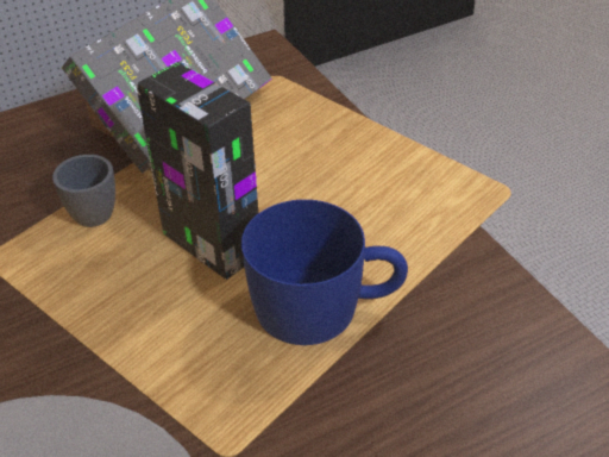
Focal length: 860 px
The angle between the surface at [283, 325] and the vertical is 7 degrees.
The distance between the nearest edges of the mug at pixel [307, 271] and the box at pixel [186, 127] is 1.9 centimeters.
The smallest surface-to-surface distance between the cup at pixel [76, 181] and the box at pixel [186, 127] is 4.2 centimeters.
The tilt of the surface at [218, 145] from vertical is 0 degrees.
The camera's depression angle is 43 degrees.
